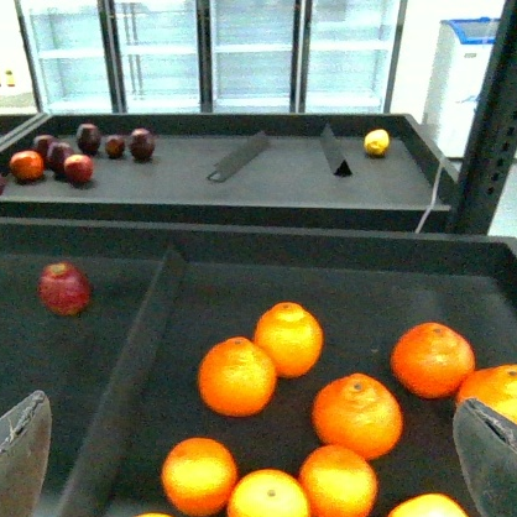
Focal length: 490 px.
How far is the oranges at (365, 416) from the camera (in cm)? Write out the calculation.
Physical size ≈ 9.8 cm
Edges: (314, 397), (401, 431)
Size in the image = √((401 − 314)² + (431 − 397)²) = 93 px
Depth = focal length × physical size / size in the image = 490 × 9.8 / 93 = 51.6 cm
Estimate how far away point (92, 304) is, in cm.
83.7
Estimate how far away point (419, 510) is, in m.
0.436
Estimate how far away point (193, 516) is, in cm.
50.0
